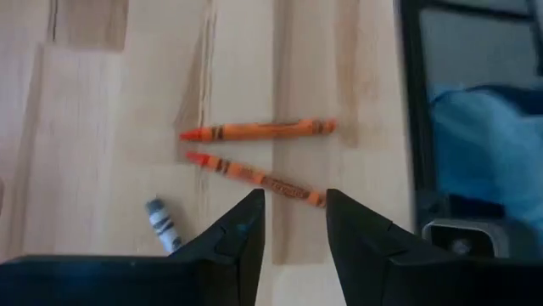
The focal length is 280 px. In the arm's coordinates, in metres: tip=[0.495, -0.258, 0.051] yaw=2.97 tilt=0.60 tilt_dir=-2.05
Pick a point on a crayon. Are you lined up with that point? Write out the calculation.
Crayon: at (308, 127)
Spot straight below the gripper: (272, 207)
Offset right in the image ≈ 0.021 m
Offset up in the image ≈ 0.048 m
Image right, in the arm's axes = (cos(yaw), sin(yaw)) = (cos(2.97), sin(2.97)) = (-0.985, 0.171)
Image up, in the arm's axes = (-sin(yaw), cos(yaw)) = (-0.171, -0.985)
Move = offset right × image right + offset up × image up = 0.021 × (-0.985, 0.171) + 0.048 × (-0.171, -0.985) = (-0.029, -0.044) m
Target = tip + move = (0.495, -0.258) + (-0.029, -0.044) = (0.466, -0.302) m
Distance to move = √((-0.029)² + (-0.044)²) = 0.053 m
Lined up (within 0.02 m)? 0.053 ≥ 0.02, so no
